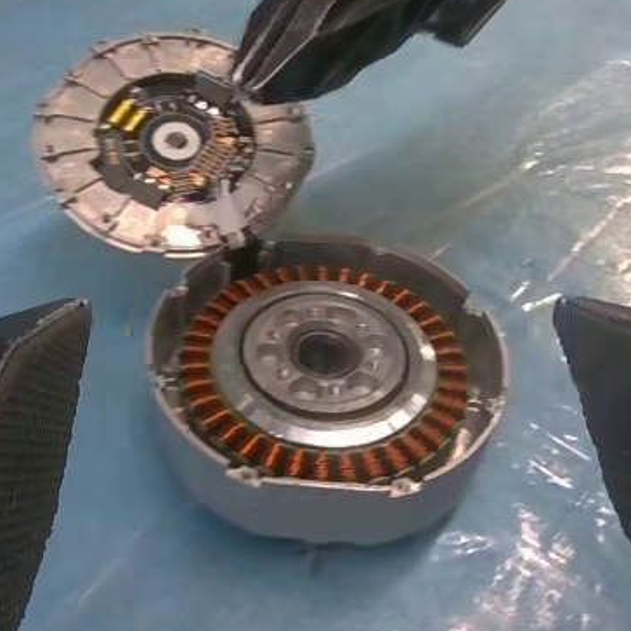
What's the minimum gripper opening that fits around the round silver motor housing @ (x=269, y=505), in centimetres? Number only.
8.8
